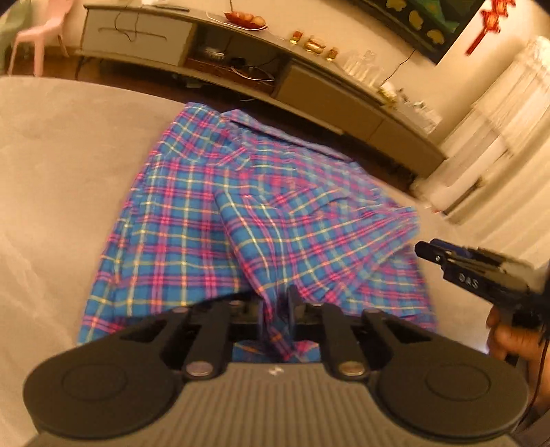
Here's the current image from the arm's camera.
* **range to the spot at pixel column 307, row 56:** 107cm.
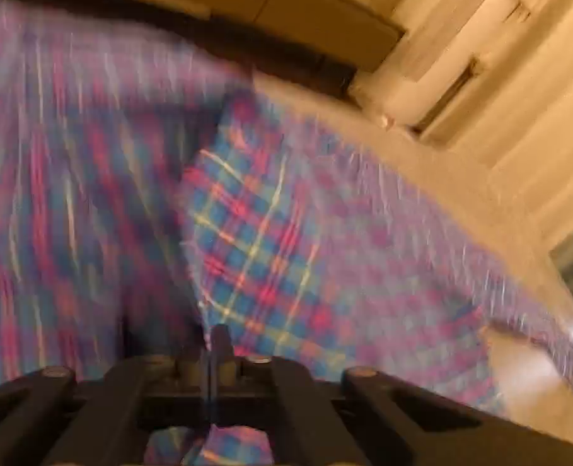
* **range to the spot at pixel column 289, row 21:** 142cm.
